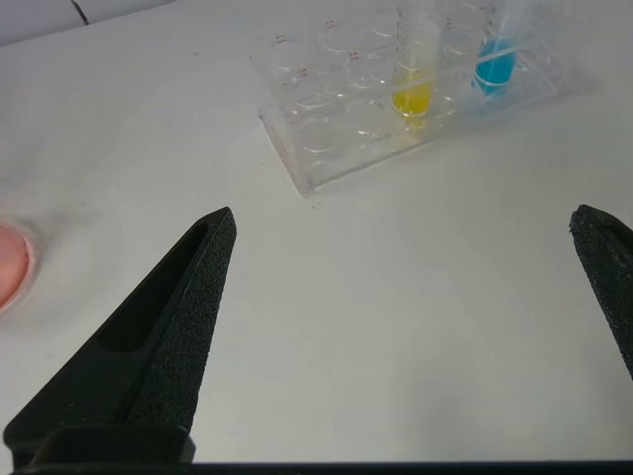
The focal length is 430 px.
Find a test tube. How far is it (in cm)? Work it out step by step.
Pixel: (418, 28)
Opposite edges: (396, 57), (437, 59)
Size in pixels = sqrt((437 - 396)**2 + (59 - 57)**2) = 41 px
Real size ~ 2.8 cm
Depth = focal length * real size / size in pixels = 430 * 2.8 / 41 = 29.4 cm
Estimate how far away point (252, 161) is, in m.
0.328
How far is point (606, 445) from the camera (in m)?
0.246
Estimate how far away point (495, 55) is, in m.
0.308
